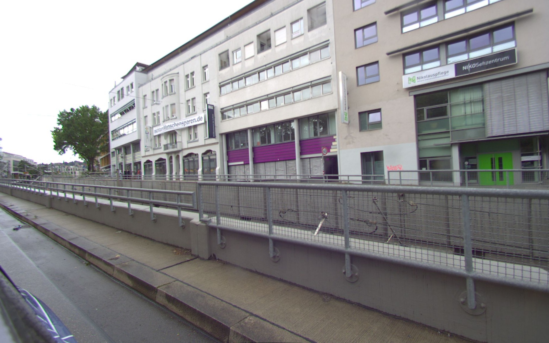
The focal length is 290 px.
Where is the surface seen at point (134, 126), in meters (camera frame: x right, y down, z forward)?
(-23.38, -7.42, 49.03)

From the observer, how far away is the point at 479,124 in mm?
18633

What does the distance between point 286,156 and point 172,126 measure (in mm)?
19658

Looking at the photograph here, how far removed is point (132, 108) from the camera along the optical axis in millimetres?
50063

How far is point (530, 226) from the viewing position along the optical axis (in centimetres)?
785

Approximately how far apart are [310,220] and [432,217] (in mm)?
4777

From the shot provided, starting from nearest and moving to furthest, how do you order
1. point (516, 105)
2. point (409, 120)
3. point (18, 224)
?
point (18, 224) → point (516, 105) → point (409, 120)

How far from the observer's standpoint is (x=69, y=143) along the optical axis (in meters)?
68.8

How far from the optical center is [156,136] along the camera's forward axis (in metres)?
44.5

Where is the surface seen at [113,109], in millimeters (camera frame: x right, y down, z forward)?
(-31309, -11817, 56943)

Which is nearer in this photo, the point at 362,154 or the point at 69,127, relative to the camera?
the point at 362,154

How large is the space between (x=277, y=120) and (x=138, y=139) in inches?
1178

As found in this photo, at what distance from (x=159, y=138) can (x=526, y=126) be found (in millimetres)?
42723

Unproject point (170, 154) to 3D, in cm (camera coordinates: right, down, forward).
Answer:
(-1460, -229, 4187)

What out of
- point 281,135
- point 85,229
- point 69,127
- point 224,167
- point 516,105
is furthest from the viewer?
point 69,127

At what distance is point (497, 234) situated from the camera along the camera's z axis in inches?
329

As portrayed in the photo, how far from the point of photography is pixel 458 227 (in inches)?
352

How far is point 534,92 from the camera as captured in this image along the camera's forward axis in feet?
54.6

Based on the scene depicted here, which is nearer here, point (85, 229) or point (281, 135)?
point (85, 229)

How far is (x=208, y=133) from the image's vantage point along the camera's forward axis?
1349 inches

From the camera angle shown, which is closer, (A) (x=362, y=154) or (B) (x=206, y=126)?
(A) (x=362, y=154)

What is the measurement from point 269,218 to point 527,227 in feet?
31.6

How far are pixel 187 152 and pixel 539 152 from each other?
35.3 meters
